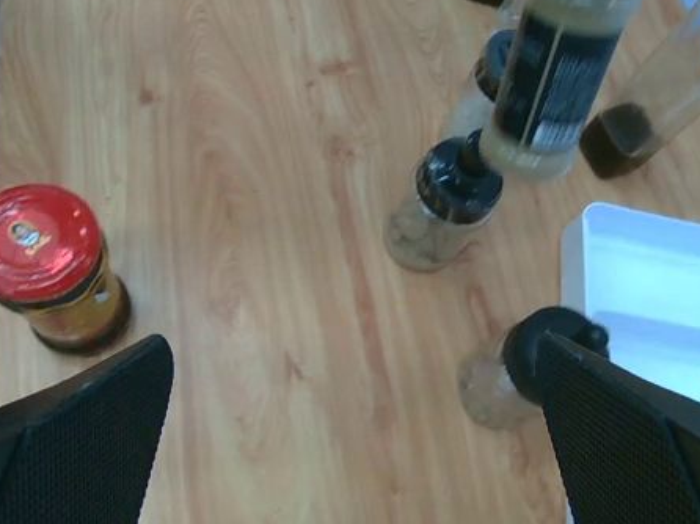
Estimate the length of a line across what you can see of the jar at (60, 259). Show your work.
True size: about 6.0 cm
Edge pixels: (16, 309), (95, 220)
Size in pixels = sqrt((95 - 16)^2 + (309 - 220)^2) = 119 px
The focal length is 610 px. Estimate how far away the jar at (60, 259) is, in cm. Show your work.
Distance from the camera = focal length * true size / size in pixels = 610 * 6.0 / 119 = 30.8 cm
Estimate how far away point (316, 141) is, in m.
0.53
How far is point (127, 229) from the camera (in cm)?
46.4
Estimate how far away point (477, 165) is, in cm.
38.9
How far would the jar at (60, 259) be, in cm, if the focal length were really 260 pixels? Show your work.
Distance from the camera = focal length * true size / size in pixels = 260 * 6.0 / 119 = 13.1 cm
